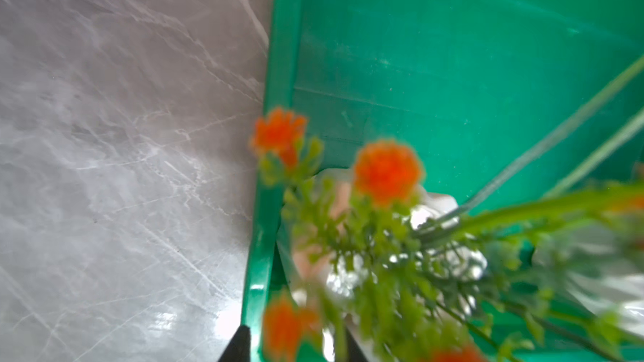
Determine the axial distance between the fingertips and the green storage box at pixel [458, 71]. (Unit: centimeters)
14 cm or so.
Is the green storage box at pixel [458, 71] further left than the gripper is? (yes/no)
no
